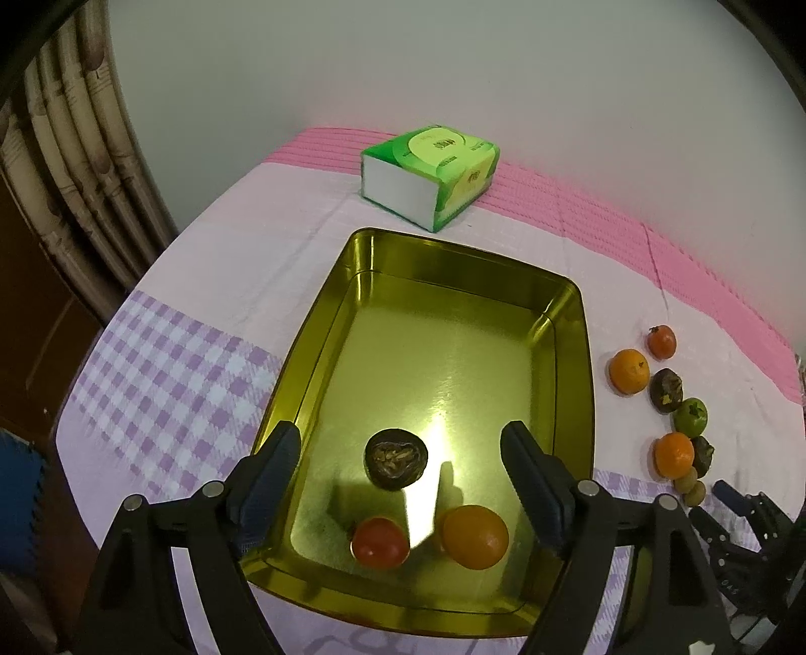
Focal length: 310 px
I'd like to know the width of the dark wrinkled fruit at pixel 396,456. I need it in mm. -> approximately 36 millimeters
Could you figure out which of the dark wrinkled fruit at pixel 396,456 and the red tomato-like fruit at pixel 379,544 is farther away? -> the dark wrinkled fruit
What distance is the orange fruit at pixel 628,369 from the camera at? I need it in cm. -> approximately 20.1 centimeters
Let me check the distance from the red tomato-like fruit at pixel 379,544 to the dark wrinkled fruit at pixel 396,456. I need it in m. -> approximately 0.051 meters
